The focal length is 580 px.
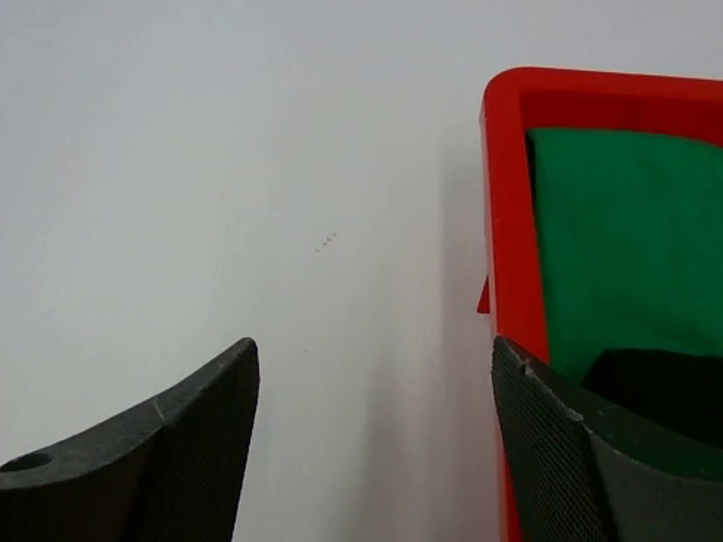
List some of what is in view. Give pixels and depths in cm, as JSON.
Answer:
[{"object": "red crate", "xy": [502, 217], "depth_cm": 18.4}]

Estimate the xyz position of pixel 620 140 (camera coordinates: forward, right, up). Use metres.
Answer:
(0.218, 0.100, 0.050)

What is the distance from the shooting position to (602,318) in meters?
0.196

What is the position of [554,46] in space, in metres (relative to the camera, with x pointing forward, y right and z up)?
(0.370, 0.126, 0.146)

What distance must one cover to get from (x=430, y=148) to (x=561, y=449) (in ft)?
0.779

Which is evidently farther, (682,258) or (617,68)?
(617,68)

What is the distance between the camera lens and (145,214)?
0.931 feet

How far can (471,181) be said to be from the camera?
0.297 m

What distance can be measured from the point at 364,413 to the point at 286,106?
188 millimetres

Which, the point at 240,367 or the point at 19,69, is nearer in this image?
the point at 240,367

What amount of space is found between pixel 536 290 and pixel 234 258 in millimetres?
149

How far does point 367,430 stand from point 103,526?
0.522 ft

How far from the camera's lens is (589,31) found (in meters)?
0.381

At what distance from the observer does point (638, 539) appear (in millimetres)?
67

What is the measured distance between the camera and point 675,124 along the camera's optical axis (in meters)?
0.221

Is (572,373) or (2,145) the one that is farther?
(2,145)

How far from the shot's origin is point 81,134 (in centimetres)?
31.7

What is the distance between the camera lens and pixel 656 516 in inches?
2.44
